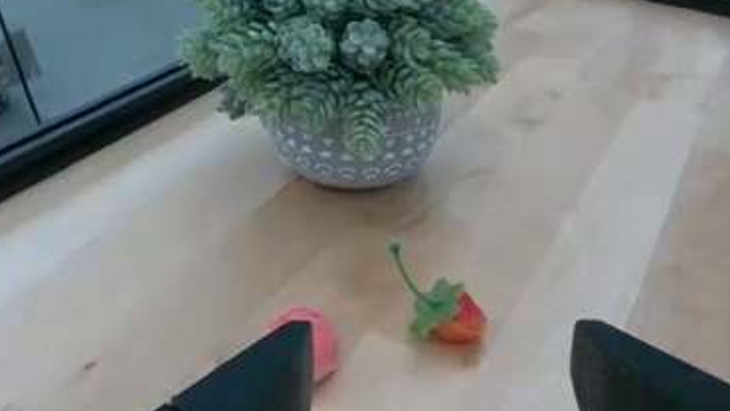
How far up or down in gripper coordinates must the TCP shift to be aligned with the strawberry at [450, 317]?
2.4 inches down

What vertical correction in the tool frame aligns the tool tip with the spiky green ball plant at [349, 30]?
1.9 inches up

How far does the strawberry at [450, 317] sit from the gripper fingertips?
5.8 inches

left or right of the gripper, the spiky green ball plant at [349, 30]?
left

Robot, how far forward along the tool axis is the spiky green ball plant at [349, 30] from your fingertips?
7.2 inches

